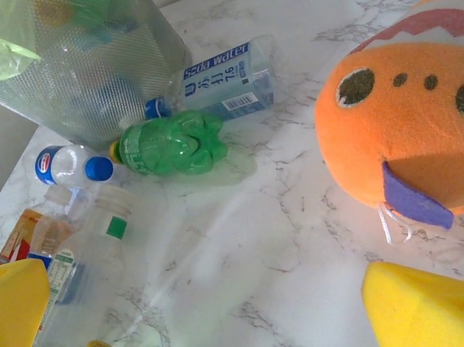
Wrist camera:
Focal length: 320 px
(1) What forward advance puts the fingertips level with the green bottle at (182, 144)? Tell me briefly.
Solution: Still 0.194 meters.
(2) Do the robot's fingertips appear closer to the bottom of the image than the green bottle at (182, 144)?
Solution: Yes.
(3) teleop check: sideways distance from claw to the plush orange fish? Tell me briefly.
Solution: Close to 0.090 meters right.
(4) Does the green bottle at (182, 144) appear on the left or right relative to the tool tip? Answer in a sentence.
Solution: It's left for the green bottle at (182, 144).
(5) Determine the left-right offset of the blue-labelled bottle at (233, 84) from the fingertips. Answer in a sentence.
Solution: That's 0.024 meters right.
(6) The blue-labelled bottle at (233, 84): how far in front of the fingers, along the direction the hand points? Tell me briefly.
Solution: Around 0.223 meters forward.
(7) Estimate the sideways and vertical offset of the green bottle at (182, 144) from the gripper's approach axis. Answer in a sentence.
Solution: Shift 0.021 meters left and 0.039 meters down.
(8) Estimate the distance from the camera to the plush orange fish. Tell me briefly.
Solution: Looks like 0.155 meters.
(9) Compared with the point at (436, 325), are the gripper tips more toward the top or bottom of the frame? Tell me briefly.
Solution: The gripper tips are nearer the top of the frame than the point at (436, 325).
